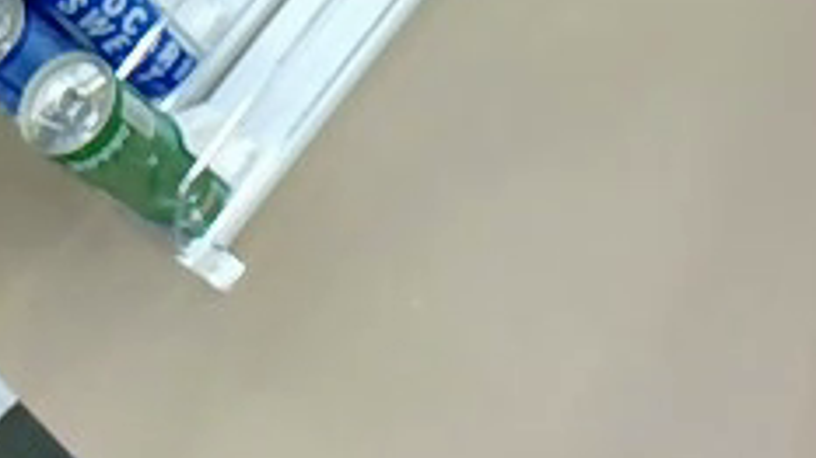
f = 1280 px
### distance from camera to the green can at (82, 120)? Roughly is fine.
approx. 58 centimeters

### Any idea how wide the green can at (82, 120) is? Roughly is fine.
approx. 5 centimeters

